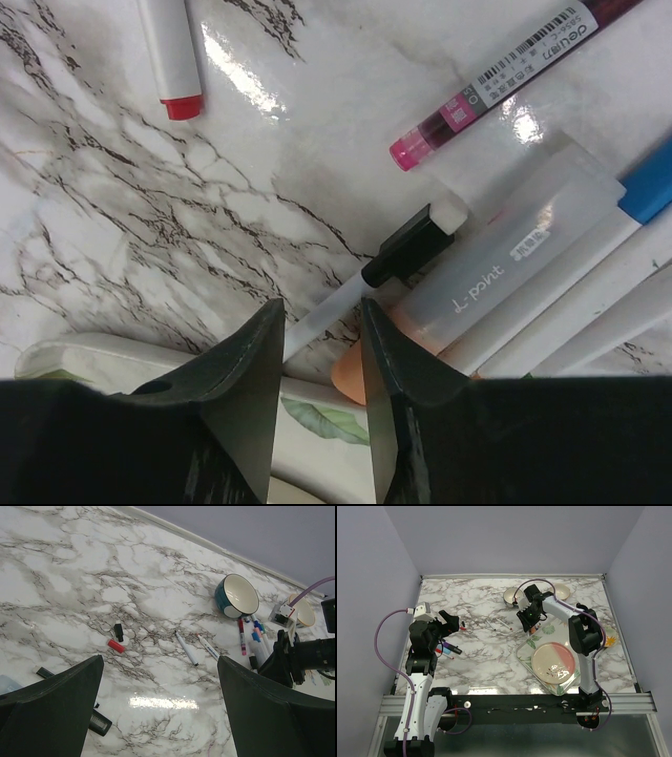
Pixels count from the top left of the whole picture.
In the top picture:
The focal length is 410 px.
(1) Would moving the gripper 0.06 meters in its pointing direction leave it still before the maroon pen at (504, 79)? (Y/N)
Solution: N
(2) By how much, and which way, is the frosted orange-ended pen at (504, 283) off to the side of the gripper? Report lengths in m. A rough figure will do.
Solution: 0.06 right
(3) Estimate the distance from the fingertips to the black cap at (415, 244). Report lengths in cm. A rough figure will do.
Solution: 4
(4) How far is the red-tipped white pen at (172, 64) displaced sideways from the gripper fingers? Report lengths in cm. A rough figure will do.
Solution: 4 left
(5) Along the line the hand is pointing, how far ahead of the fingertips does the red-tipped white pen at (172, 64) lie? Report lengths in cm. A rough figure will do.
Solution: 4
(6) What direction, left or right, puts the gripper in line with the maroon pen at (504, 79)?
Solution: right
